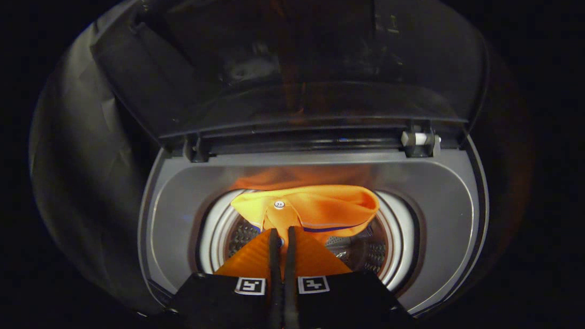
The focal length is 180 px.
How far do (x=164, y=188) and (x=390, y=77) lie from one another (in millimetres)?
257

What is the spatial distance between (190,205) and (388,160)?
23.3cm

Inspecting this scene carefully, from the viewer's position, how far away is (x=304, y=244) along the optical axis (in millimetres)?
112

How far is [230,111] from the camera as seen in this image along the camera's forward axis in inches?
5.62

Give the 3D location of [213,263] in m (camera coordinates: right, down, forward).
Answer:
(-0.109, 0.162, 0.192)

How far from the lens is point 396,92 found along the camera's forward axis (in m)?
0.107

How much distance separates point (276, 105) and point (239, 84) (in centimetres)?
3.6

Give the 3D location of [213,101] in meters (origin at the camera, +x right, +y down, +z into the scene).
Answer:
(-0.068, -0.063, 0.133)

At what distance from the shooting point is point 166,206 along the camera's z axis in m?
0.167

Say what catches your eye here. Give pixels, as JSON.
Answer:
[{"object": "white button", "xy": [279, 204]}, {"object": "washer", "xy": [433, 197]}, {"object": "orange shirt", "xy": [309, 207]}, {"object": "drum", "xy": [369, 254]}]

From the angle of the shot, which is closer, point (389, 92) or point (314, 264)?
point (314, 264)

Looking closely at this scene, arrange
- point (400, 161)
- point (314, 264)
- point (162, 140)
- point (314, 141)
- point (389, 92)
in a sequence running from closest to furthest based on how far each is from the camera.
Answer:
point (314, 264) < point (389, 92) < point (400, 161) < point (314, 141) < point (162, 140)

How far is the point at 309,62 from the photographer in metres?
0.098

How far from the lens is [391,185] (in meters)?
0.164

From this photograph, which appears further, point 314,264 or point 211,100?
point 211,100

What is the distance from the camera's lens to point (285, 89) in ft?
0.396

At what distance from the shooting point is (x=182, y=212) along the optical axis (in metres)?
0.186

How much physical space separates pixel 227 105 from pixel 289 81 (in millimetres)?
60
